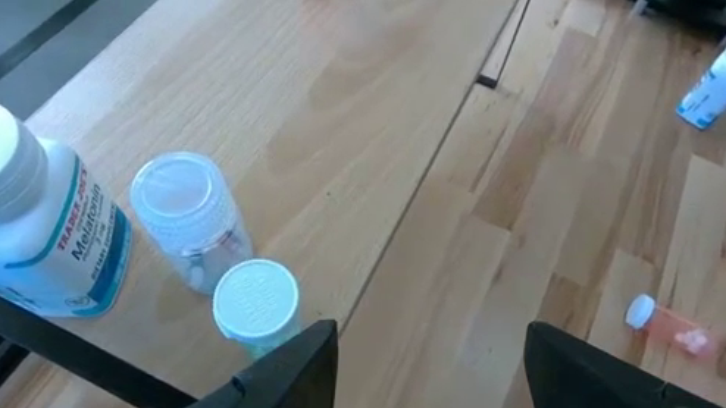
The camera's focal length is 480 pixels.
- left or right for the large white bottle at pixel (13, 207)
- Left.
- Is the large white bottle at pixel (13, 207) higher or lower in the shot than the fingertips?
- Higher.
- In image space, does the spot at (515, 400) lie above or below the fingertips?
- Below.
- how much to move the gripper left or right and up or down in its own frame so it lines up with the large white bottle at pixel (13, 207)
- Left by 5.0 inches / up by 0.9 inches.
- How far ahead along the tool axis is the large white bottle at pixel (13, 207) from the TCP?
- About 1.7 inches.
